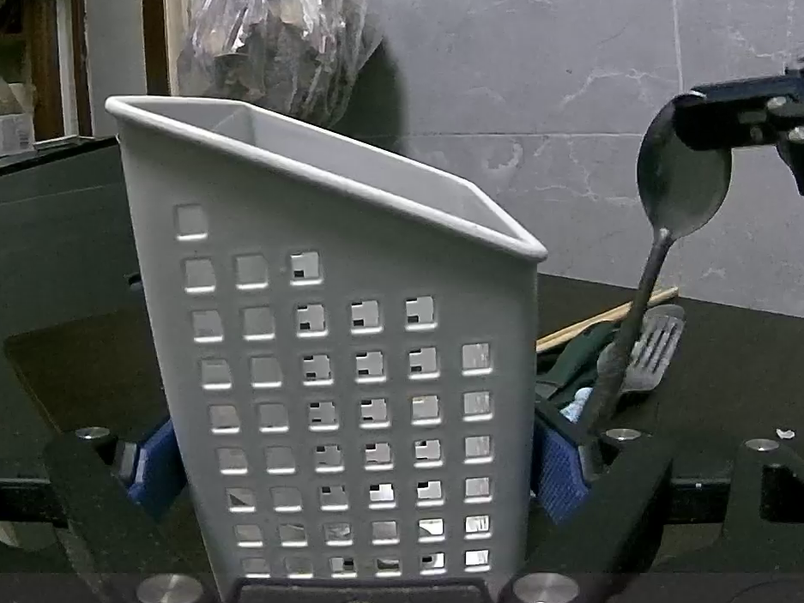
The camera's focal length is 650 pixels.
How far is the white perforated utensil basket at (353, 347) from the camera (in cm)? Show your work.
Actual size ~ 6.5 cm
Edge pixels: (154, 343), (533, 344)
Size in pixels = sqrt((533 - 154)**2 + (344 - 343)**2) = 379 px
Depth = focal length * actual size / size in pixels = 650 * 6.5 / 379 = 11.1 cm
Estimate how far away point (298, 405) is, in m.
0.109
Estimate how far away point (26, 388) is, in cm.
42.2
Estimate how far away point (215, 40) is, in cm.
60.1
